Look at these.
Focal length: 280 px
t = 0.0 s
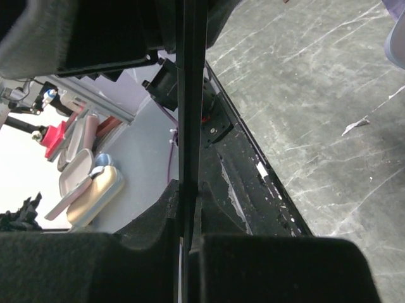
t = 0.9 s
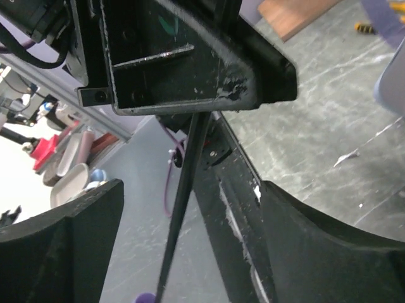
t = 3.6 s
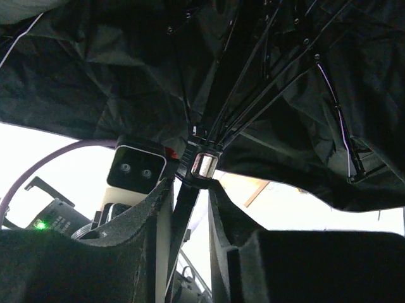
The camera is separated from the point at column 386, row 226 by 16 inches.
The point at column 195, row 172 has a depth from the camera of 5 inches.
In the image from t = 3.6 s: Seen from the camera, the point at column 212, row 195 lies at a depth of 5 inches.
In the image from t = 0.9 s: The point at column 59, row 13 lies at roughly 7 inches from the camera.
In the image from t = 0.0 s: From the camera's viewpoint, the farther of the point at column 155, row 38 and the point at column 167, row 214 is the point at column 155, row 38.
